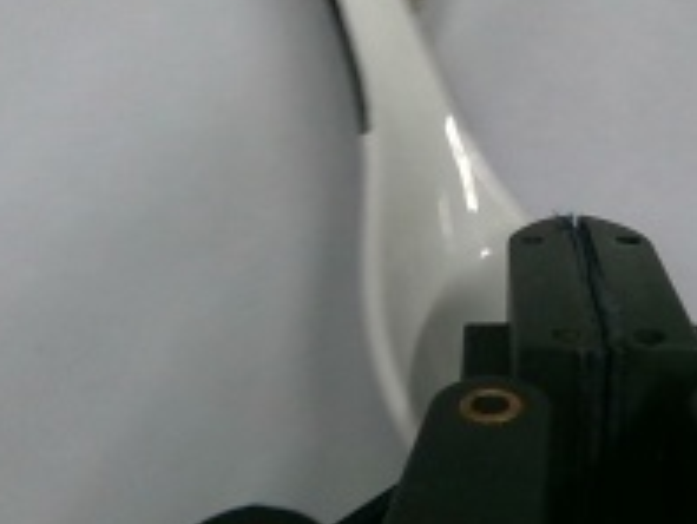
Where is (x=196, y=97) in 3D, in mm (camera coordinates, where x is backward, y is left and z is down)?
(-137, 25, -28)

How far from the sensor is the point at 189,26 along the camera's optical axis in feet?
0.47

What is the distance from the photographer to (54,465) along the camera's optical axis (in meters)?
0.12

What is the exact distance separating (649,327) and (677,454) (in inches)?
0.52

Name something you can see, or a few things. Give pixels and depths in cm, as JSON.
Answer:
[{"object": "white spoon", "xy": [408, 164], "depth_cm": 11.0}]

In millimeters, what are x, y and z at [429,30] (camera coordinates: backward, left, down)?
(-138, -15, -42)

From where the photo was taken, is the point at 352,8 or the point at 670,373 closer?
the point at 670,373

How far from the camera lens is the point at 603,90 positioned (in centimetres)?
13.1

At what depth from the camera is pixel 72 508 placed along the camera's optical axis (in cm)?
11.5

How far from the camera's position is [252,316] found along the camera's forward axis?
122 mm

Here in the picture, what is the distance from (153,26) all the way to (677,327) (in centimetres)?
10.7

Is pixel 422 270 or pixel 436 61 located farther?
pixel 436 61

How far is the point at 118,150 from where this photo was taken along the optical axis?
134 mm

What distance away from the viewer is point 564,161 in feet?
0.42

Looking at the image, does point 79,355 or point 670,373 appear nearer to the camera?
point 670,373

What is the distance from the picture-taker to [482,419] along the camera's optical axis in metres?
0.07
